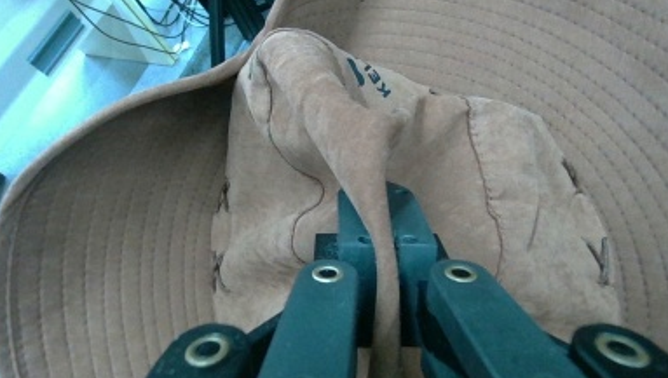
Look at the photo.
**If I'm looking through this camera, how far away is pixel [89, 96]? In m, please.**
1.64 m

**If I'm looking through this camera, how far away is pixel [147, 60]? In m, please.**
1.61 m

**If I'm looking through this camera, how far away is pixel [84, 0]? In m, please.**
1.19 m

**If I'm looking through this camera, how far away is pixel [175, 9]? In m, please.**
1.59 m

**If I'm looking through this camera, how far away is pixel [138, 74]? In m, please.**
1.62 m

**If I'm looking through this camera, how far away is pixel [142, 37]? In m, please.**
1.45 m

